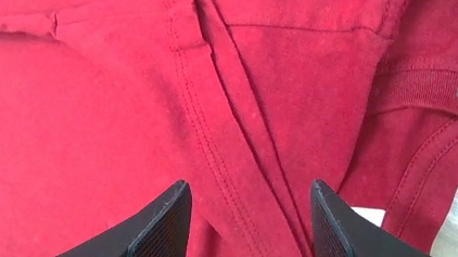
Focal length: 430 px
the turned-over sleeve hem at (230, 143) forward distance from tips along the gripper's pointing direction ... 67 mm
the turned-over sleeve hem at (230, 143) sideways correction ... left 13 mm
